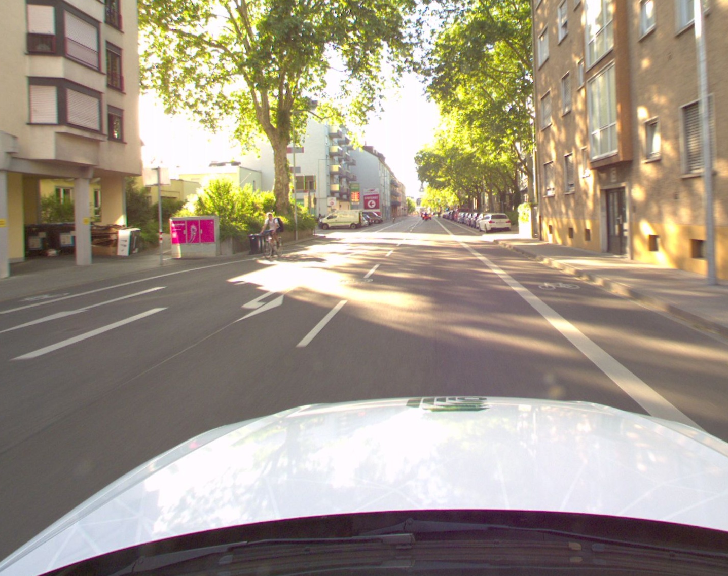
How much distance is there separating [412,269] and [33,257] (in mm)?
17381

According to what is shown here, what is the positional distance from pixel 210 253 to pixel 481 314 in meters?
18.6

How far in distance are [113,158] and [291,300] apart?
16.7m

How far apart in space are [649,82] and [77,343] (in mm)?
11966

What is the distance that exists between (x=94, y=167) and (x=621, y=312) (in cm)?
2081

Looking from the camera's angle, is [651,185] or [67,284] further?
[67,284]

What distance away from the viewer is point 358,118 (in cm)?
4195

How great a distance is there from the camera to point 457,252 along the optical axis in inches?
683

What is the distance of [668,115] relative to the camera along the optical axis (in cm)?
948

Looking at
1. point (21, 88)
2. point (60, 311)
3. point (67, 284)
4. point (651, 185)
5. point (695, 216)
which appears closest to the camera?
point (695, 216)

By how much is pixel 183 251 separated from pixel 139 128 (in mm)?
5918

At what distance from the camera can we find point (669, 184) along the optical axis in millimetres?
9759

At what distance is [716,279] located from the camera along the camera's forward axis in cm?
776

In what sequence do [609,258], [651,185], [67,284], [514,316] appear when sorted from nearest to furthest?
[514,316] < [651,185] < [609,258] < [67,284]

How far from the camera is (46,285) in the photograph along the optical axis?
14711 millimetres

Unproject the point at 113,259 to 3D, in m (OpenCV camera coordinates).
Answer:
(-9.94, -1.32, 22.00)

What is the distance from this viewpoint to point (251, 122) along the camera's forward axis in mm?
44580

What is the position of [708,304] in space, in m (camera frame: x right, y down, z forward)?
(4.68, 0.25, 6.14)

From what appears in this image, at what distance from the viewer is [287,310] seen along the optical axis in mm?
8117

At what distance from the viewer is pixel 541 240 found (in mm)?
20808

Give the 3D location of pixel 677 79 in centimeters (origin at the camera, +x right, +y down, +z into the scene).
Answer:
(660, -427, 894)

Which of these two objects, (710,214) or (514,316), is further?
(710,214)

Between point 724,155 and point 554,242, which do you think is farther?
point 554,242
